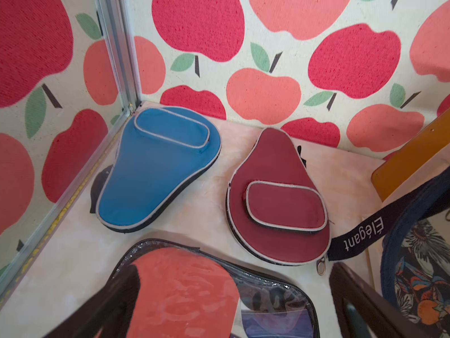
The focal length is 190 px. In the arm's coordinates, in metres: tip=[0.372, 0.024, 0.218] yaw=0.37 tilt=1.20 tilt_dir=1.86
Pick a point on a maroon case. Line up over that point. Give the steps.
Maroon case: pixel (275, 207)
Where the gripper would land: (202, 313)
Gap right in the picture ≈ 0.108 m
Gap up in the picture ≈ 0.136 m
Picture right, in the arm's axes = (cos(yaw), sin(yaw)) = (cos(0.37), sin(0.37)) = (0.932, 0.362)
Picture up, in the arm's axes = (-sin(yaw), cos(yaw)) = (-0.362, 0.932)
Move = gap right × picture right + gap up × picture up = 0.108 × (0.932, 0.362) + 0.136 × (-0.362, 0.932) = (0.051, 0.166) m
Target = tip + move = (0.372, 0.024) + (0.051, 0.166) = (0.423, 0.190) m
Distance to move = √(0.051² + 0.166²) = 0.174 m
Already lined up (within 0.02 m)? 0.174 ≥ 0.02, so no
